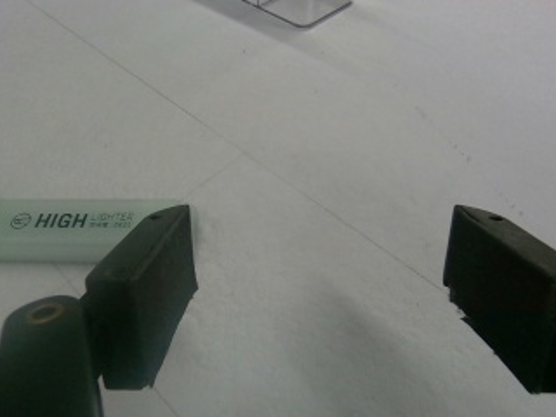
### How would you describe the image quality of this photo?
It is a little soft and grainy, with muted, dim lighting.

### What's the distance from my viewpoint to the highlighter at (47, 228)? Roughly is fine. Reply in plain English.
Maybe 141 millimeters.

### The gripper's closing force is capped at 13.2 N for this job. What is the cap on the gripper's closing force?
13.2 N

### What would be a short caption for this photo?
Open gripper above a white surface

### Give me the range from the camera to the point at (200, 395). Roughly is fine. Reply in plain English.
122 millimeters from the camera.

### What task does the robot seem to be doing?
Possibly reaching to pick something up

